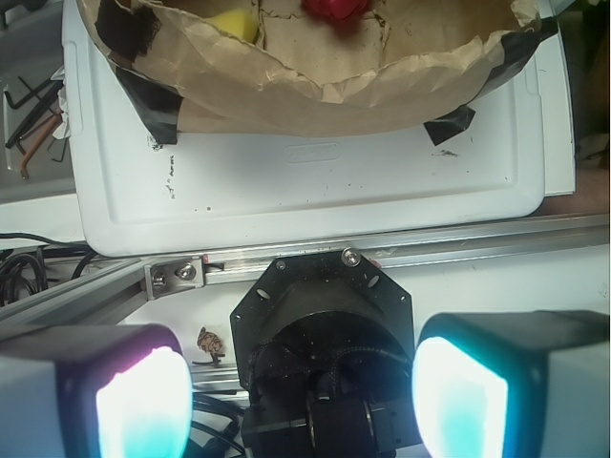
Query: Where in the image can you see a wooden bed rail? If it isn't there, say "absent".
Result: absent
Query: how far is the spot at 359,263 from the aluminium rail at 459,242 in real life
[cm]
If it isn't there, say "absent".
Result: 9.7
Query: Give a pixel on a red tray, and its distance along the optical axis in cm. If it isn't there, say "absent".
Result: absent
